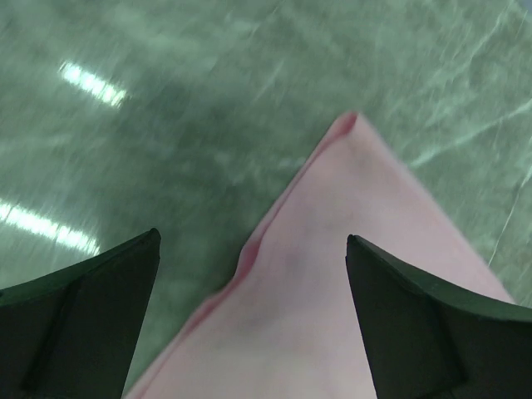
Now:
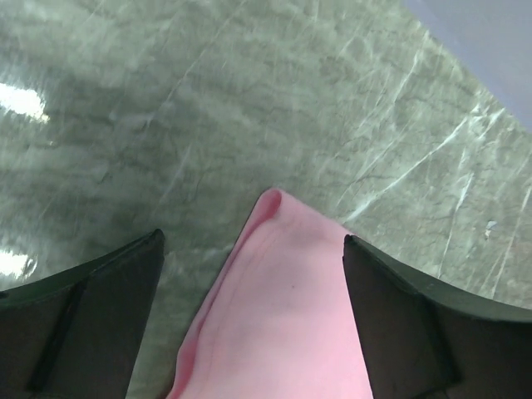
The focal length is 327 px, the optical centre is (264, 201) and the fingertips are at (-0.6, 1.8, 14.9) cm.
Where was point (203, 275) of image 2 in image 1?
[275, 181]
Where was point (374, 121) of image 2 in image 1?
[449, 74]
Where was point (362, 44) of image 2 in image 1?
out of view
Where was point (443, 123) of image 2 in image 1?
[518, 91]
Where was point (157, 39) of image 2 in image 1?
out of view
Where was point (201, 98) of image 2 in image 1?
[299, 19]
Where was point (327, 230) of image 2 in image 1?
[389, 169]
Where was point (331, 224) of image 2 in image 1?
[394, 163]
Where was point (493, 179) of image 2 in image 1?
out of view
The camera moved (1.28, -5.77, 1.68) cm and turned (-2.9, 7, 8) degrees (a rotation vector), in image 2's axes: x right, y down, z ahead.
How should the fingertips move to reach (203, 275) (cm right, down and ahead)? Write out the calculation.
In image 1: (275, 181)
Lens distortion: small
Without the rotation = (275, 181) rotated by (2.9, -7, -8) degrees = (231, 166)
Parallax in y = 166 - 275 = -109 px
Pixels from centre = 166 - 201 = -35 px
Depth = (focal length × move down - pixels from centre × move ahead) / parallax = (327 × (-5.77) - (-35) × 1.68) / (-109) = (-1886.79 - (-58.8)) / (-109) = -1827.99 / (-109) = 16.8 cm
Right of the camera = (x - centre x) × depth / focal length = (203 - 264) × 16.8 / 327 = -3.1 cm
Down from the camera = (y - centre y) × depth / focal length = (275 - 201) × 16.8 / 327 = 3.8 cm
Offset = (right, down, depth) - fingertips = (-3.1, 3.8, 16.8) - (-0.6, 1.8, 14.9) = (-2.5, 2.0, 1.9) cm
Between the fingers? no
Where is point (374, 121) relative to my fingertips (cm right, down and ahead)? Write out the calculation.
In image 1: (449, 74)
Lens distortion: small
Without the rotation = (449, 74) rotated by (2.9, -7, -8) degrees = (384, 41)
Parallax in y = 41 - 121 = -80 px
Pixels from centre = 41 - 201 = -160 px
Depth = (focal length × move down - pixels from centre × move ahead) / parallax = (327 × (-5.77) - (-160) × 1.68) / (-80) = (-1886.79 - (-268.8)) / (-80) = -1617.99 / (-80) = 20.2 cm
Right of the camera = (x - centre x) × depth / focal length = (374 - 264) × 20.2 / 327 = 6.8 cm
Down from the camera = (y - centre y) × depth / focal length = (121 - 201) × 20.2 / 327 = -4.9 cm
Offset = (right, down, depth) - fingertips = (6.8, -4.9, 20.2) - (-0.6, 1.8, 14.9) = (7.4, -6.7, 5.3) cm
Between the fingers? no
